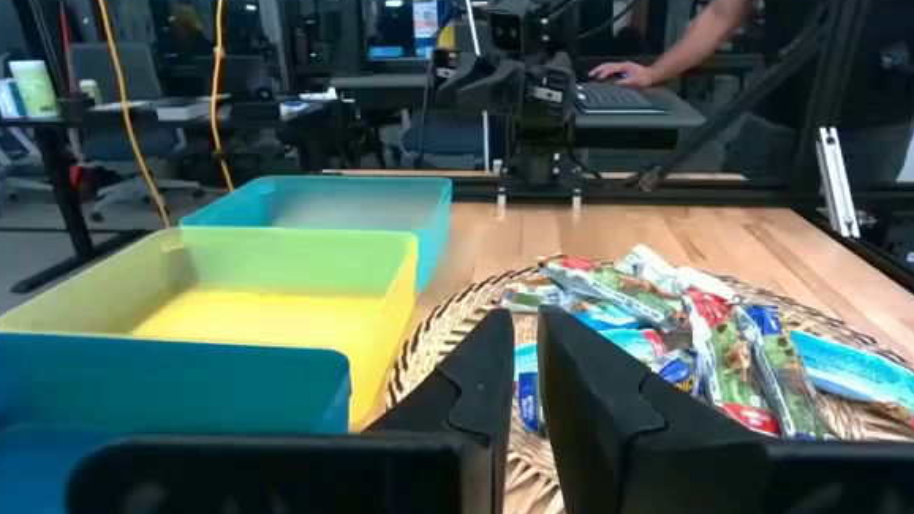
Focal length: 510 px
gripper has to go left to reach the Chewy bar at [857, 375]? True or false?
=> False.
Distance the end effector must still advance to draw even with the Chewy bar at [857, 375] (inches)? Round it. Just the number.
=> 7
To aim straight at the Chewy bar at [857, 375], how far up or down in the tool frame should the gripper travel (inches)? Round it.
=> down by 5
